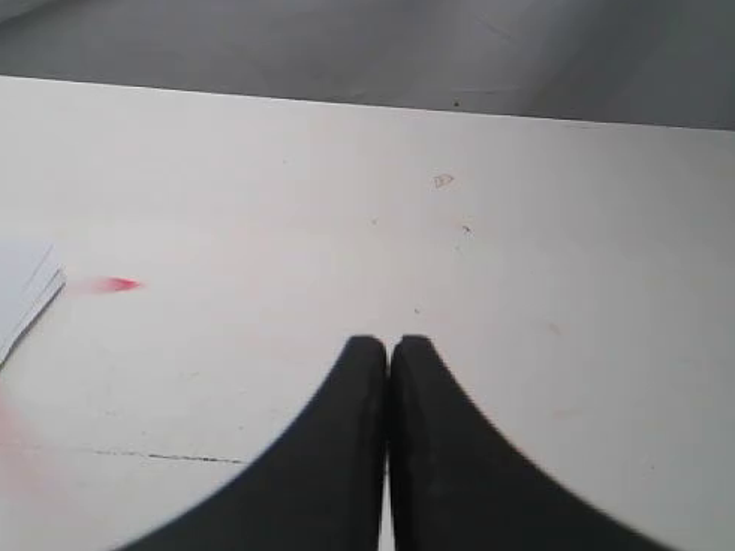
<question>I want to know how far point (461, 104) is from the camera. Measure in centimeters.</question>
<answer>95.6 centimeters</answer>
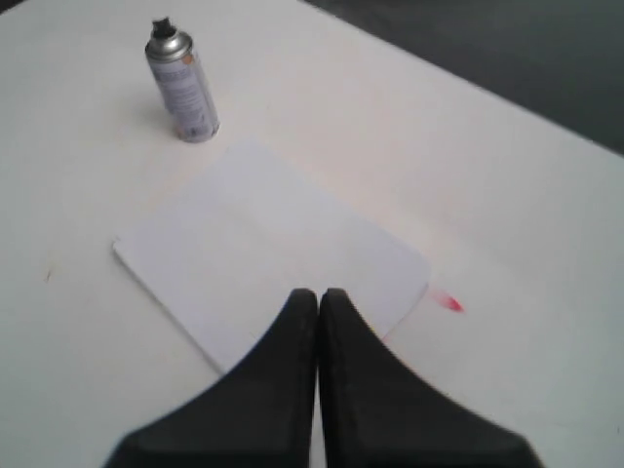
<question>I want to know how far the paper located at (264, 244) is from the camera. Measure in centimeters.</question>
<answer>56.7 centimeters</answer>
